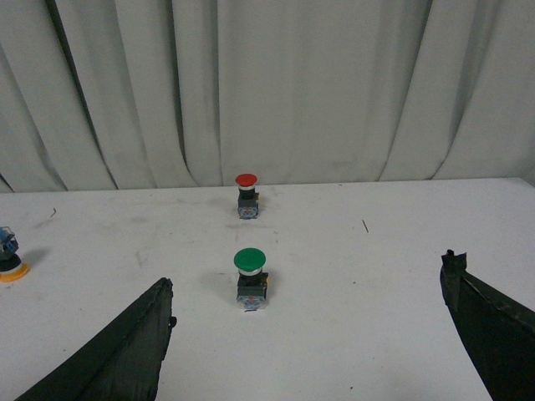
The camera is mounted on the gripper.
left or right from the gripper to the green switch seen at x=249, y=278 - Left
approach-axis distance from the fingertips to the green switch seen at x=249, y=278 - 22.4 cm
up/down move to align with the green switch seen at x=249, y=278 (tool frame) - Down by 20.6 cm
